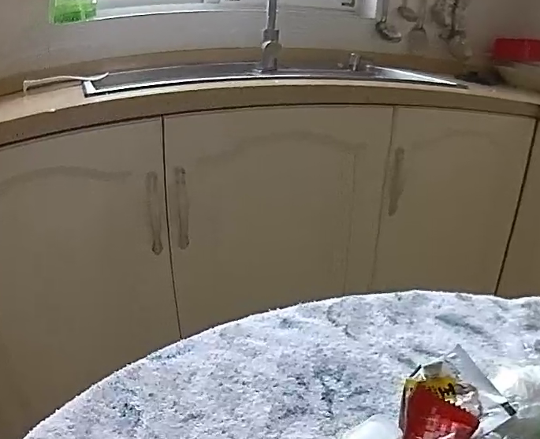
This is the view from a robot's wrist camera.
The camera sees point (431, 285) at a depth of 1106 millimetres.
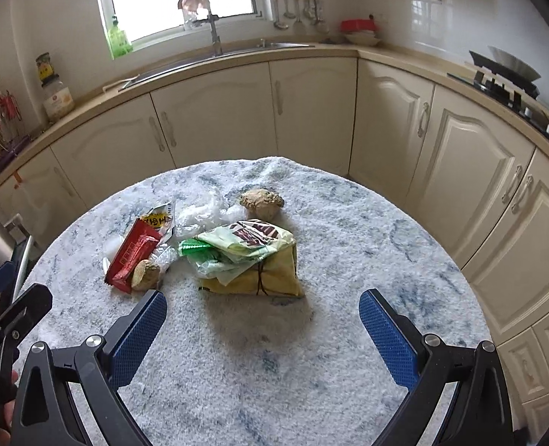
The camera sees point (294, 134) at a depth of 935 millimetres.
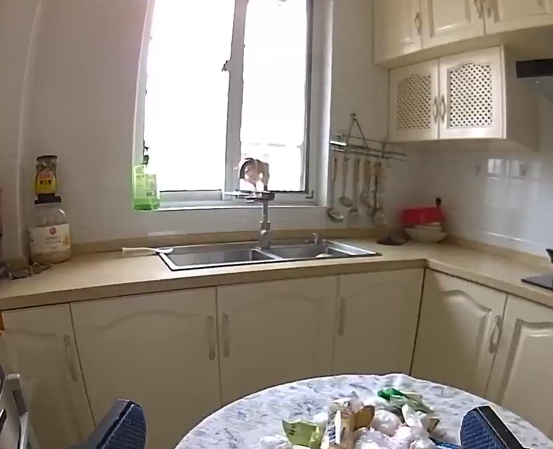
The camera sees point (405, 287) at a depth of 1390 millimetres.
